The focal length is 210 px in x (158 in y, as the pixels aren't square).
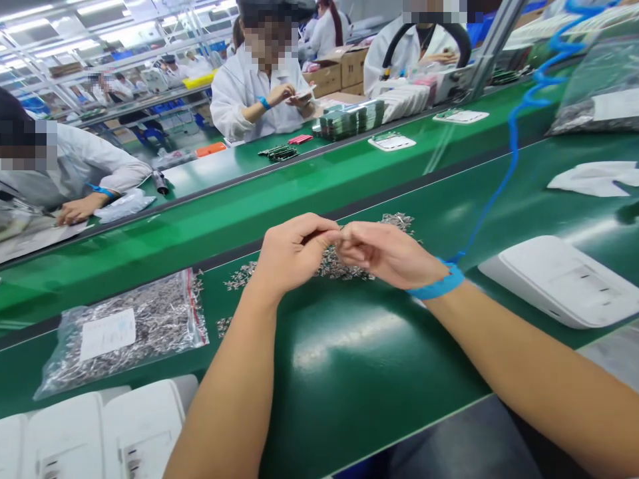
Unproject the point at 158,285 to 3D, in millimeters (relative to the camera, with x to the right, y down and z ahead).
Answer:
(-304, 116, 346)

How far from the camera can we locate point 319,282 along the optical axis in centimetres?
40.4

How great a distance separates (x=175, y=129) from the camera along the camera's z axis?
3.310 metres

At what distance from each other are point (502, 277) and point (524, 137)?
0.567 meters

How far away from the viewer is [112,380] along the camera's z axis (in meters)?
0.254

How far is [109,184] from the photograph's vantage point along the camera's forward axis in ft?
2.052

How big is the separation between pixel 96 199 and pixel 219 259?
2.046 feet

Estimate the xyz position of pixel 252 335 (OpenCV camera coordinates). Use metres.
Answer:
(-0.065, 0.123, 0.193)

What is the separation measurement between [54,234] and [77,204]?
14.7 centimetres

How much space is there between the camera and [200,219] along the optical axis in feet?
1.975

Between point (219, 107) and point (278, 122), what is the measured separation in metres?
0.260

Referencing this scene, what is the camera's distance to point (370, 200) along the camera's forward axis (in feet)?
1.694

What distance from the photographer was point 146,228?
62.1 centimetres

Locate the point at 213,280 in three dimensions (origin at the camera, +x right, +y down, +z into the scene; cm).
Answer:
(-20.2, 10.3, 37.0)

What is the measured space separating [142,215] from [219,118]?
0.575 metres

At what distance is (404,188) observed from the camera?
54.5 centimetres

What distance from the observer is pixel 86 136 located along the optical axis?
0.585 m
